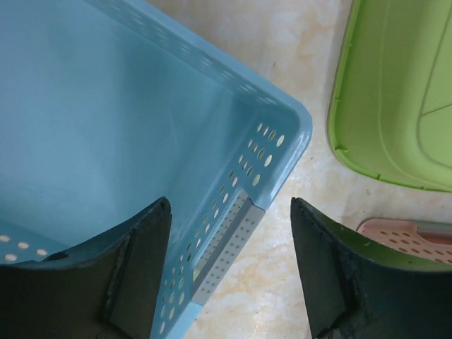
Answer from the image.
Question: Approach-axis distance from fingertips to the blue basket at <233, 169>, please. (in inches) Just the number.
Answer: 2.6

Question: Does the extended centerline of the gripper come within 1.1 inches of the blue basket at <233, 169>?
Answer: nope

